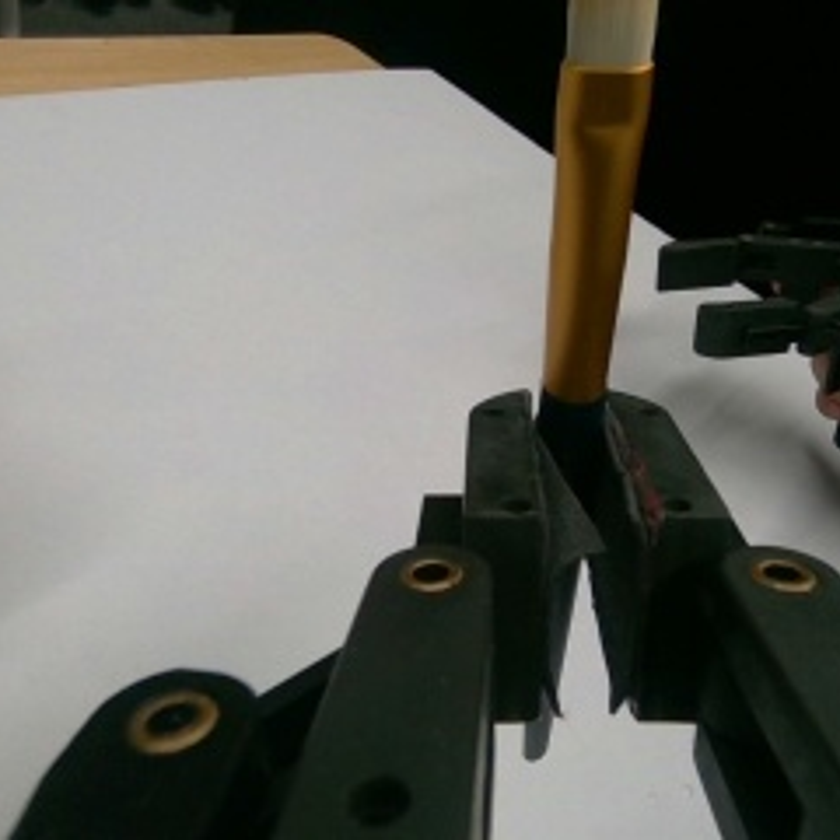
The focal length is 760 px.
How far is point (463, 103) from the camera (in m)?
0.60
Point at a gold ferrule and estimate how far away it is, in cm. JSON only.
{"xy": [603, 96], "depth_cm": 7.5}
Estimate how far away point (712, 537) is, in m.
0.08
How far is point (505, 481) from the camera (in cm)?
8.6
